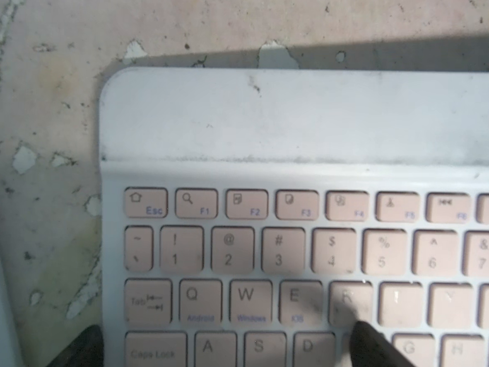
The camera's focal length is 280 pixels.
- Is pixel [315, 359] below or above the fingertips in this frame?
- Below.
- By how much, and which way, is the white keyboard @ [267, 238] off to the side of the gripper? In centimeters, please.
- Right by 1.2 cm.
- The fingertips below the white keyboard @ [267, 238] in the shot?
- Yes.
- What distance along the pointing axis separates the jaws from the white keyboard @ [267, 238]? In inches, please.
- Approximately 0.2 in.
